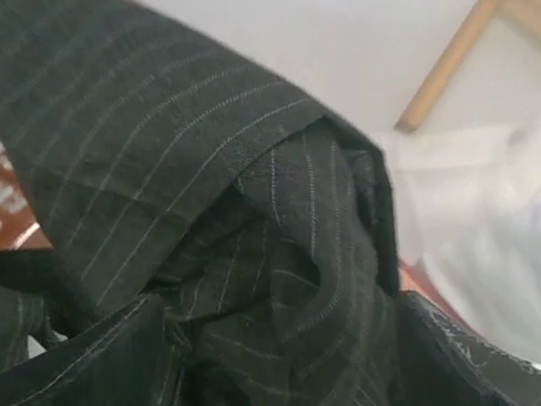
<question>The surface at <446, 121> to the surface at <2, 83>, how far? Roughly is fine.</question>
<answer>About 32 centimeters.</answer>
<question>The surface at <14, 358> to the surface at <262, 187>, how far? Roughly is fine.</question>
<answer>About 18 centimeters.</answer>
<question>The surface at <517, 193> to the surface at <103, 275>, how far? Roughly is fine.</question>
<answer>About 33 centimeters.</answer>
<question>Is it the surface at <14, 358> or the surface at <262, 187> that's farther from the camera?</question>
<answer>The surface at <14, 358>.</answer>
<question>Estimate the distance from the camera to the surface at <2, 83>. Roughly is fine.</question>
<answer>About 21 centimeters.</answer>
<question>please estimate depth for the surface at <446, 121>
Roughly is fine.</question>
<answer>About 42 centimeters.</answer>
